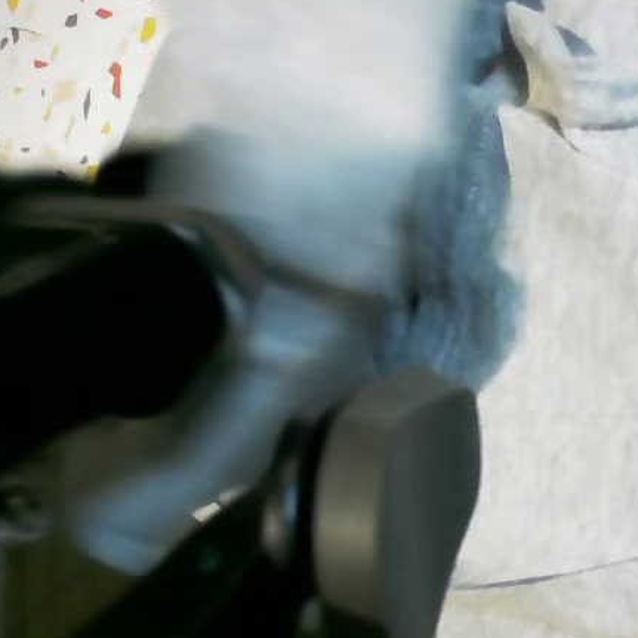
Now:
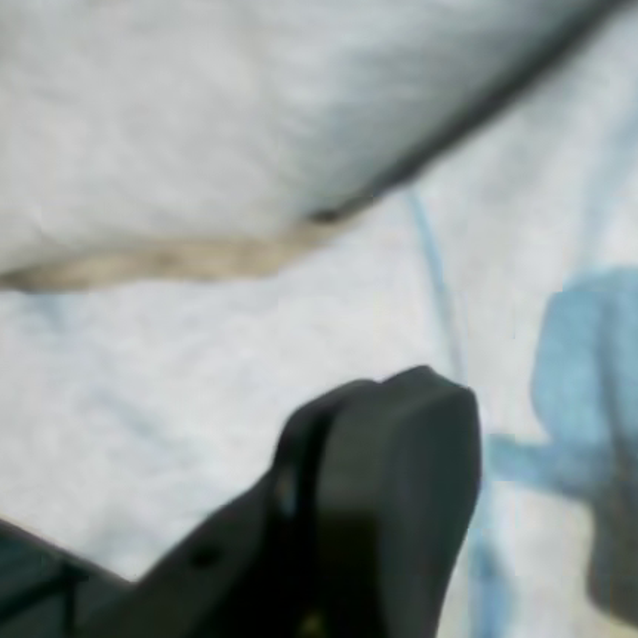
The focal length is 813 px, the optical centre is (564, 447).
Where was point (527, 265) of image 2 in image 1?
out of view
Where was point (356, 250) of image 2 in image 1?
out of view
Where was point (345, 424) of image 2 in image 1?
on the gripper
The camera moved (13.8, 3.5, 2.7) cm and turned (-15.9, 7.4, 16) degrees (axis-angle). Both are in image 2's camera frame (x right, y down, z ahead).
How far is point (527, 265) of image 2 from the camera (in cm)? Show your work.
In image 1: out of view, so can't triangulate
Depth ≈ 16.9 cm
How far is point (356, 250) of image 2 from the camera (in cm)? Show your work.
In image 1: out of view, so can't triangulate
Depth ≈ 18.3 cm
